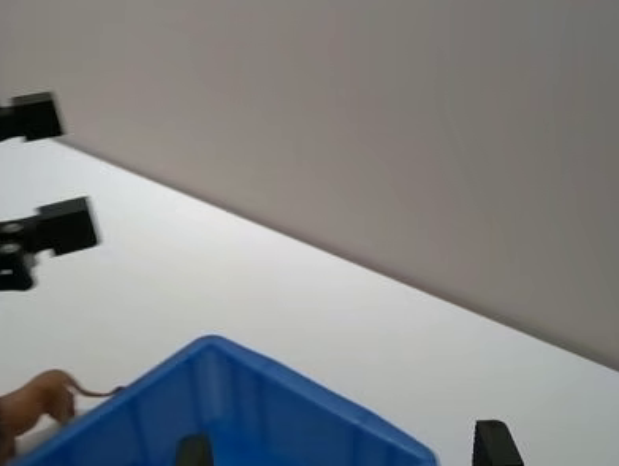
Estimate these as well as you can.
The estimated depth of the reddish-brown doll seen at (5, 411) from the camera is 0.381 m.
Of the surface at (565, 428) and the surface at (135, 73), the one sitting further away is the surface at (135, 73).
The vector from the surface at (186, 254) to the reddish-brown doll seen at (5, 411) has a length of 0.284 m.
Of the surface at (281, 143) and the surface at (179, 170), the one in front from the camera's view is the surface at (281, 143).
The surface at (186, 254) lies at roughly 0.644 m from the camera.
